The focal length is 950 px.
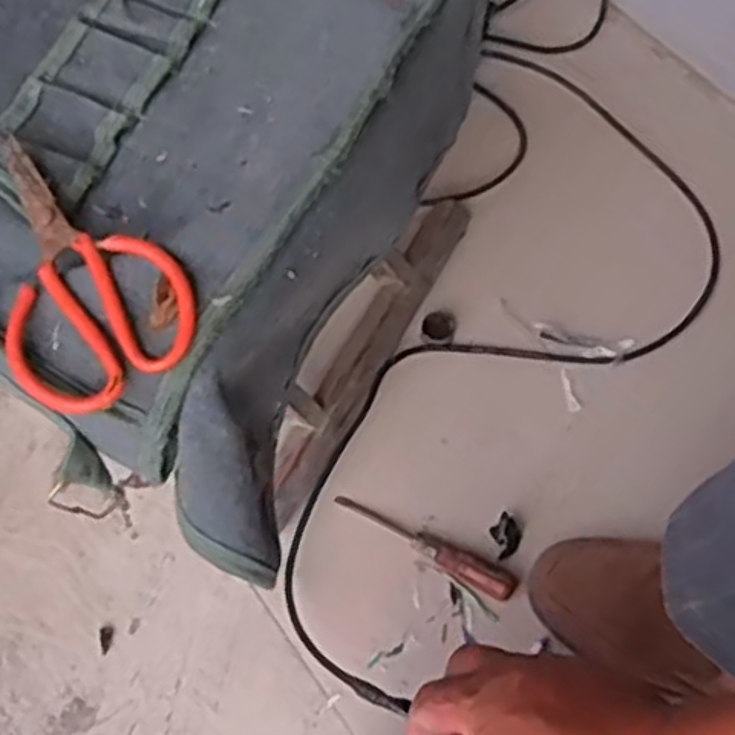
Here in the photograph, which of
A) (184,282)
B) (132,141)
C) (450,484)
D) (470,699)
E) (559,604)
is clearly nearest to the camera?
(470,699)

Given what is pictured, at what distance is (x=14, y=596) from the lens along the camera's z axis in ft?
2.280

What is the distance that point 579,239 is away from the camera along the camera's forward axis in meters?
0.824

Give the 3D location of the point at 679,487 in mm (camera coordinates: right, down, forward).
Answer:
(237, 92, 730)

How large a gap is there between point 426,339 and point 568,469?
0.154 metres

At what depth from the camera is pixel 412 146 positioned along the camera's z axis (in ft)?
1.870

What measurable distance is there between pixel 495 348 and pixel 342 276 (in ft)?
0.782

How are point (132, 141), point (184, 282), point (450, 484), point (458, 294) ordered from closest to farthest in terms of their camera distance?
point (184, 282)
point (132, 141)
point (450, 484)
point (458, 294)

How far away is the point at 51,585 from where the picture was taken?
69.8 cm

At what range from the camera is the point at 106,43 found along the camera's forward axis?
1.795 ft

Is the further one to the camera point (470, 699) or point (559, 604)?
point (559, 604)

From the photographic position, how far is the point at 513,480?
28.79 inches

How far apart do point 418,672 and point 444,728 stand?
0.247m

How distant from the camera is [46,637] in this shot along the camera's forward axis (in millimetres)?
681

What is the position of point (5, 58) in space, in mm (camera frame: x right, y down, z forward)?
(-206, -175, 537)

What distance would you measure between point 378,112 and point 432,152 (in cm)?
11.7

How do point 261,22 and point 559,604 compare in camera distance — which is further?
point 559,604

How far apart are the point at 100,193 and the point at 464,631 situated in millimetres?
395

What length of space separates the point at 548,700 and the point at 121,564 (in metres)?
0.405

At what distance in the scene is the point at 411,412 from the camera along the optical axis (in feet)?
2.506

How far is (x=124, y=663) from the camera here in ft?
2.212

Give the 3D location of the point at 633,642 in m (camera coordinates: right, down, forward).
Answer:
(0.178, 0.184, 0.638)
